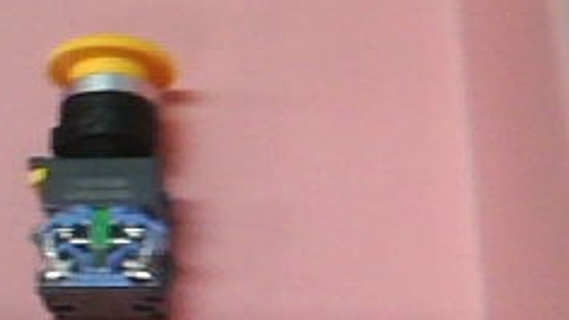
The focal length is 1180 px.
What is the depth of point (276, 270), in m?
0.344
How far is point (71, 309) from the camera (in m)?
0.329
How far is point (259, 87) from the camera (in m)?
0.375
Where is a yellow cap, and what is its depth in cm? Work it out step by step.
Location: (133, 56)
Endpoints: (49, 59), (172, 62)
Size in the image = sqrt((172 - 49)^2 + (62 - 59)^2) = 123 px
True size ≈ 3.6 cm
Distance from the camera = focal length * true size / size in the image = 1180 * 3.6 / 123 = 34.5 cm
